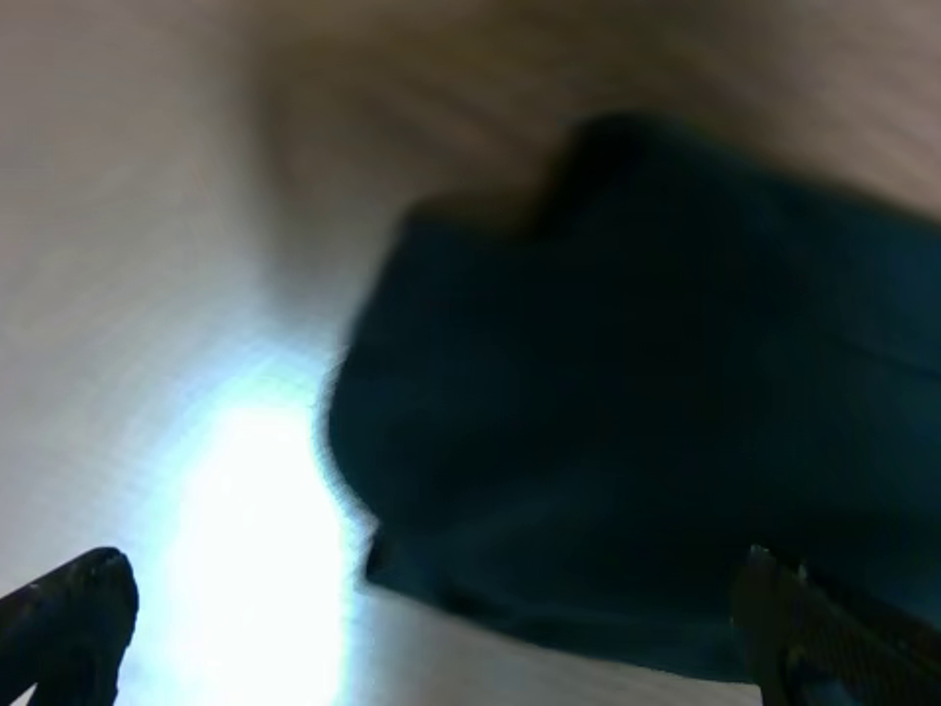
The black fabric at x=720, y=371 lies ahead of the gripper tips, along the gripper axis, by 10.3 cm.
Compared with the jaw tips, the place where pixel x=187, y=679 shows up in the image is lower.
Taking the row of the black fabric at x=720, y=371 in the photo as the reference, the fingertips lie below it.
